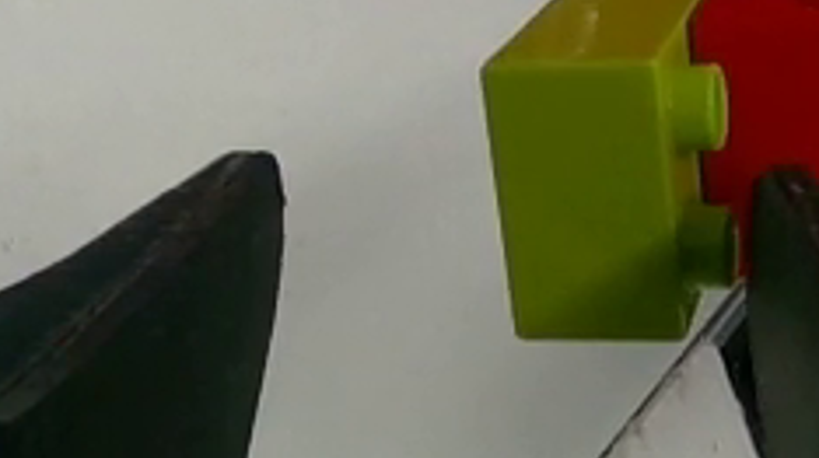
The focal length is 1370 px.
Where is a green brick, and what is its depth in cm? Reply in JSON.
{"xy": [607, 117], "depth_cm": 13.9}
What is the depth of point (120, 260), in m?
0.109
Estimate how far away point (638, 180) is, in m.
0.140
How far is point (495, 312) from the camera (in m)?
0.469
